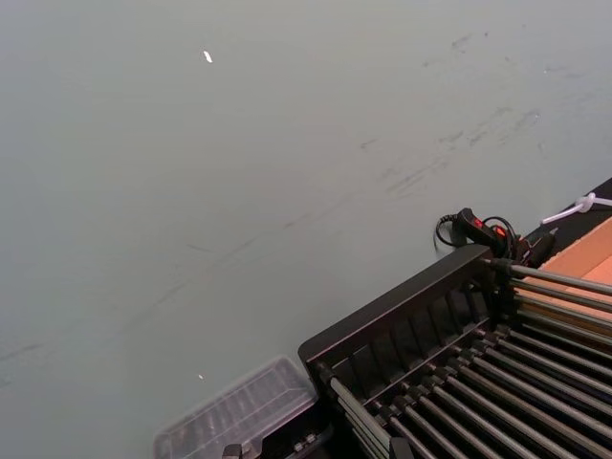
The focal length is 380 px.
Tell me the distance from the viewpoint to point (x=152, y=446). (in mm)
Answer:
~422 mm
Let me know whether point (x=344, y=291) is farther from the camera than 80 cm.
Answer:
no
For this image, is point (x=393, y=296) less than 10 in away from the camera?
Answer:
no
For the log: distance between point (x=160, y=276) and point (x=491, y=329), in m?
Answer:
~0.355 m
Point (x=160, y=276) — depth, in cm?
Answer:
~38.7 cm
